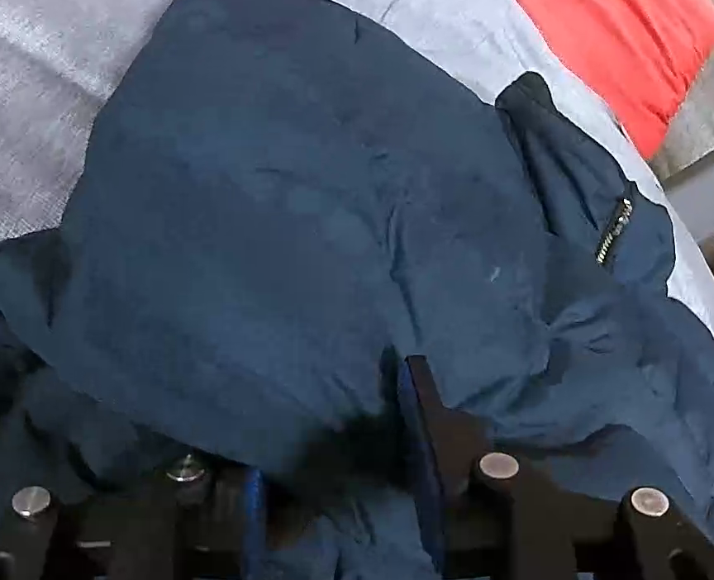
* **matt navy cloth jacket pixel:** <302, 205>
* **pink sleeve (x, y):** Pink sleeve not visible.
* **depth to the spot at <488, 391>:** 133 mm.
